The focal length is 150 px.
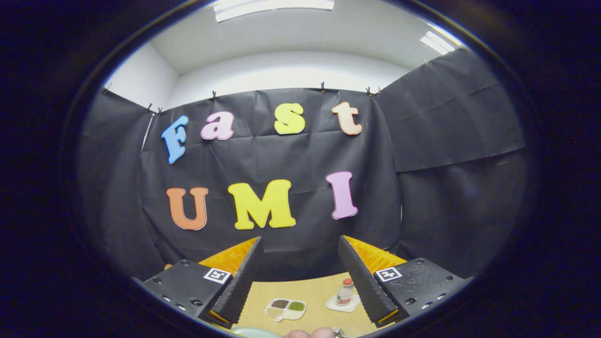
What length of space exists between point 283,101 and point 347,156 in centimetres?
55.0

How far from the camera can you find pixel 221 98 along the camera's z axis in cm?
76.6

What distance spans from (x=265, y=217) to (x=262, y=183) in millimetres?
202

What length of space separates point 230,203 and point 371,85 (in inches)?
57.69

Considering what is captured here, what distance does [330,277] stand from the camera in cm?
62.2

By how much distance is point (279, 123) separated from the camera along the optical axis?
80.7 centimetres

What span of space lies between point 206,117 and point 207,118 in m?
0.010

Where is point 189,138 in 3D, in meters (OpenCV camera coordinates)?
(-0.693, -0.227, 0.695)

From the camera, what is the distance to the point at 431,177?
2.068 ft

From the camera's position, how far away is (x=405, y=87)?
69.4 cm

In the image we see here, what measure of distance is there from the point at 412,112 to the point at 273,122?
0.874m

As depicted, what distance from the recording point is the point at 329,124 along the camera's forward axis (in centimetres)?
85.9

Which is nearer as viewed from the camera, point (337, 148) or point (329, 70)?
point (337, 148)

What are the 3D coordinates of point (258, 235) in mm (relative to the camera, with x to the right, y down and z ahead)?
(-248, 392, 708)

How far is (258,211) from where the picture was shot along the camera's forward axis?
730 mm

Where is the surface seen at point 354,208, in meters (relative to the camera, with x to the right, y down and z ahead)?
(0.283, 0.240, 0.811)

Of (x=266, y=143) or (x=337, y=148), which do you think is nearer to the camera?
(x=266, y=143)

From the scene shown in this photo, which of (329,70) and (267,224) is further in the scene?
(329,70)

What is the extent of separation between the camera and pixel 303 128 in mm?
829

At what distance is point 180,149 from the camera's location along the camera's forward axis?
26.28 inches

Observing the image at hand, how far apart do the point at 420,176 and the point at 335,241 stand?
26.47 inches
